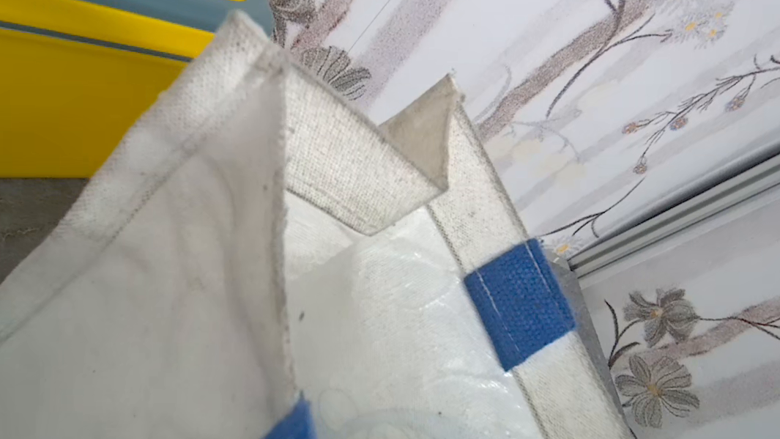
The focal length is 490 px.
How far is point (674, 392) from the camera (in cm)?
71.6
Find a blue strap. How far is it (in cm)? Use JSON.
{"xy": [524, 311], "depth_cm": 20.4}
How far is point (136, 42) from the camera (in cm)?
23.4
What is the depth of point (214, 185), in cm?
11.2
